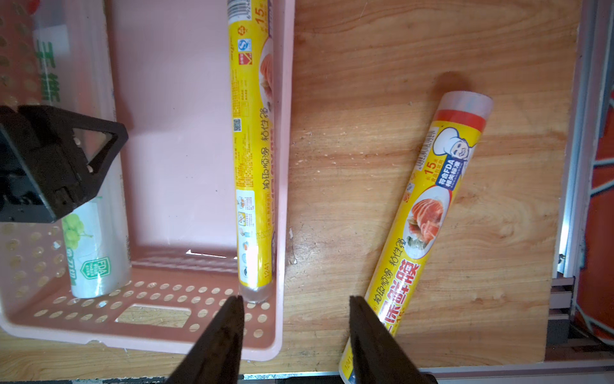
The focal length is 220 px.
In the wrist camera image, pointing straight at the pink basket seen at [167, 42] requires the gripper to move up.
To be in line with the pink basket, the fingertips should slide 14 centimeters to the left.
The approach depth from the fingertips to the pink basket is about 20 centimeters.
